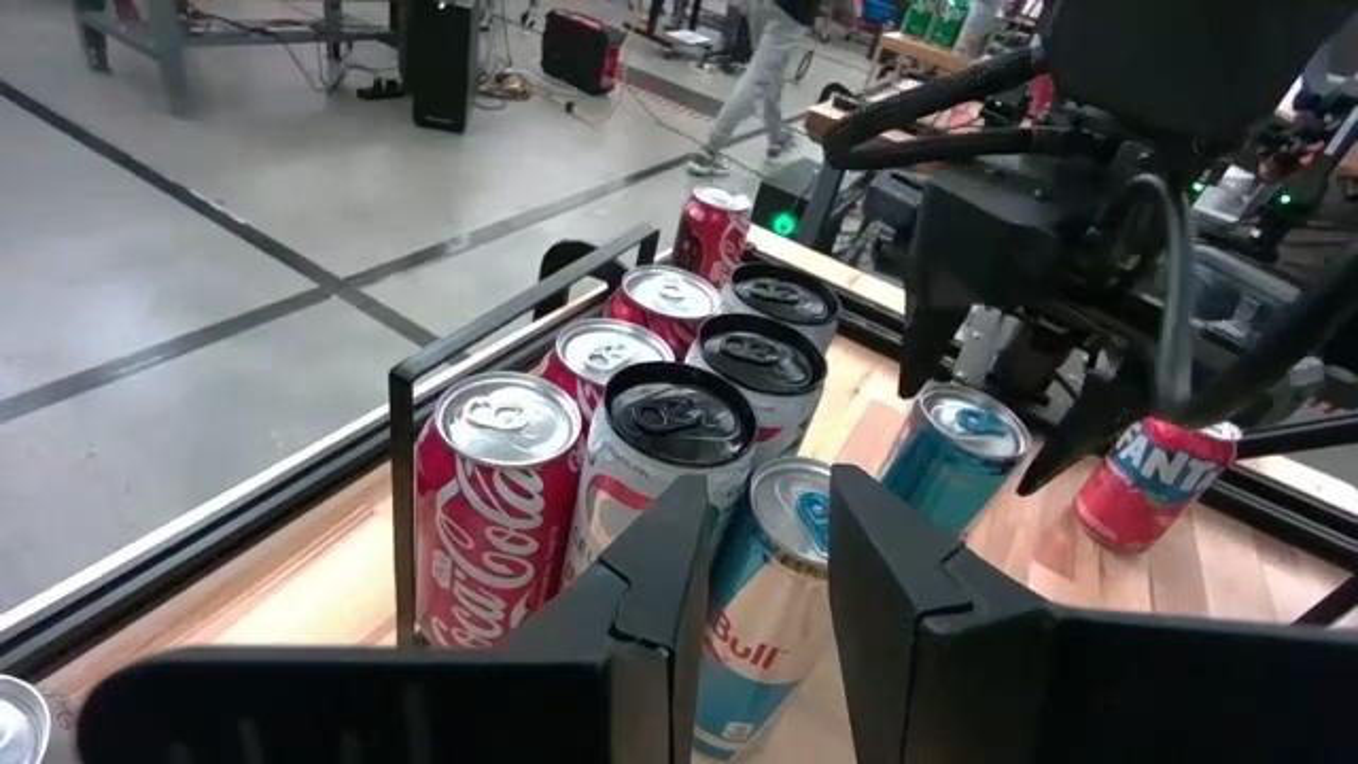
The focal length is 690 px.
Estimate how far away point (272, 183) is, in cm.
259.1
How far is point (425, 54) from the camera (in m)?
3.271
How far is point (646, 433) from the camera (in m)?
0.224
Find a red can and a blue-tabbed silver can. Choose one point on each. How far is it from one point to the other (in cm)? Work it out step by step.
Red can: pixel (714, 221), depth: about 62.3 cm
Blue-tabbed silver can: pixel (964, 444), depth: about 29.8 cm
Difference across the image: about 19.9 cm
Depth difference = 62.3 - 29.8 = 32.5 cm
Distance = sqrt(difference across the image^2 + depth difference^2) = sqrt(19.9^2 + 32.5^2) = 38.1 cm
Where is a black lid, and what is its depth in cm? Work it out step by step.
Location: (682, 414)
Opposite edges: (605, 396), (753, 433)
Size in pixels = sqrt((753 - 605)^2 + (433 - 396)^2) = 153 px
True size: about 5.3 cm
Distance from the camera = focal length * true size / size in pixels = 690 * 5.3 / 153 = 23.9 cm
